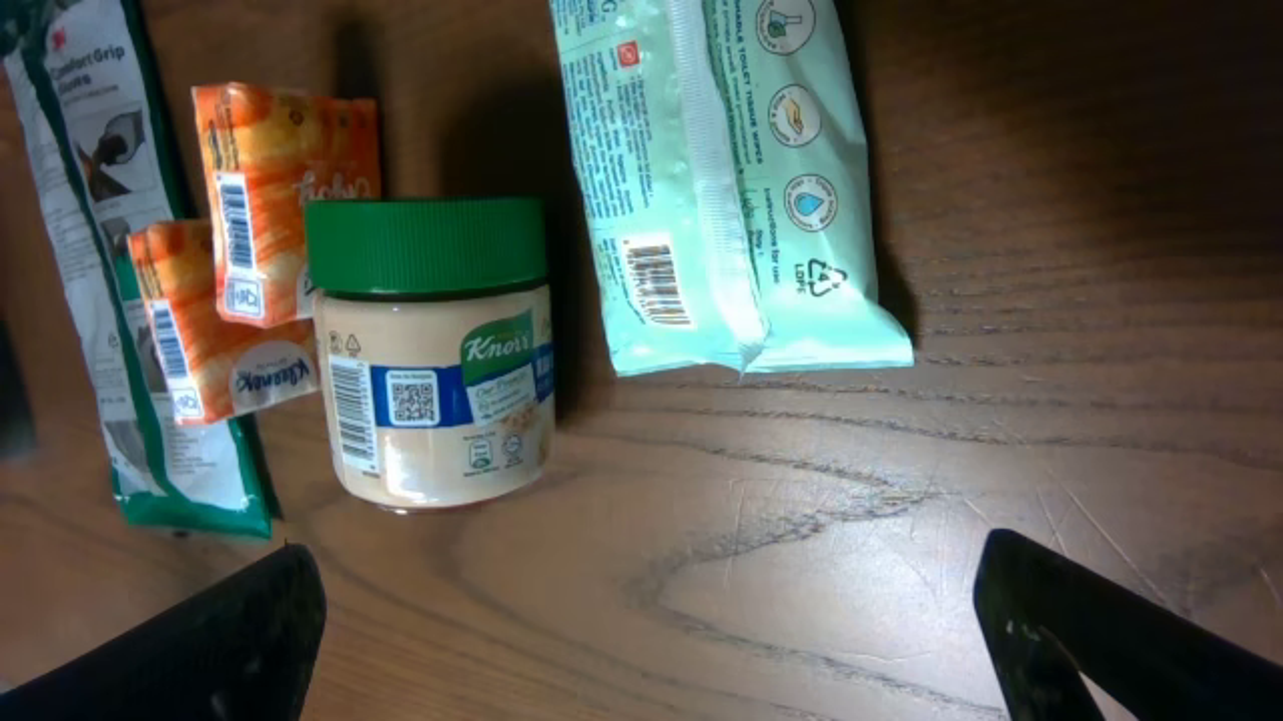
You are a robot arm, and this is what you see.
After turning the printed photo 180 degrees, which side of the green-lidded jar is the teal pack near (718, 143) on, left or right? Left
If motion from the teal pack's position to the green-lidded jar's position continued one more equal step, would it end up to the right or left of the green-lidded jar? Left
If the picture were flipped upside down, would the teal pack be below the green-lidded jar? Yes
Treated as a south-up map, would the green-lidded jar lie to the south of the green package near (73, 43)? No
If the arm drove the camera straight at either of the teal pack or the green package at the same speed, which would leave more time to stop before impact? The green package
